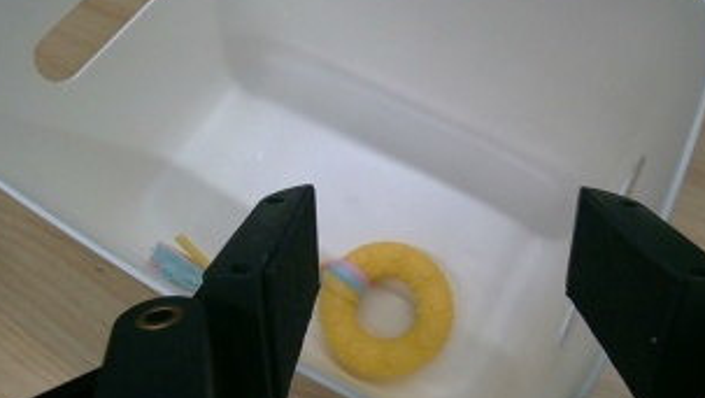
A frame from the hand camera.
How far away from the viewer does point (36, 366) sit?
293 millimetres

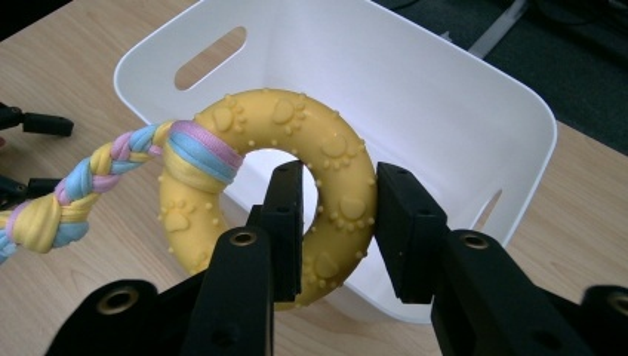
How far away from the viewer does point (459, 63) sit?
235 millimetres

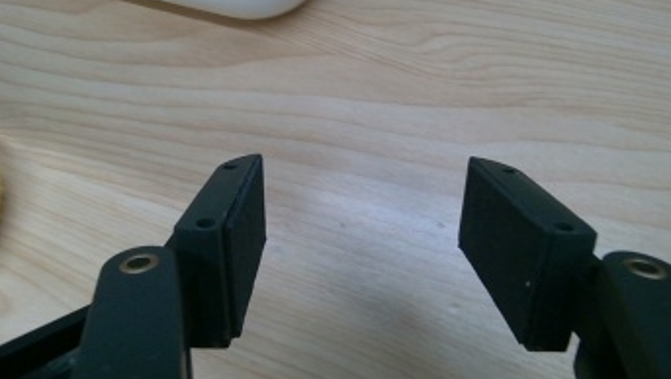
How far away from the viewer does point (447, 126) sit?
163 millimetres

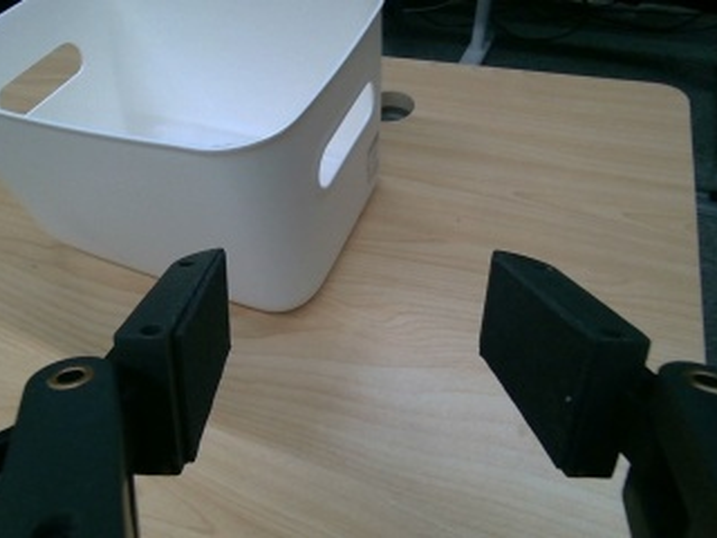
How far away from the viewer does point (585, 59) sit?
1607 millimetres

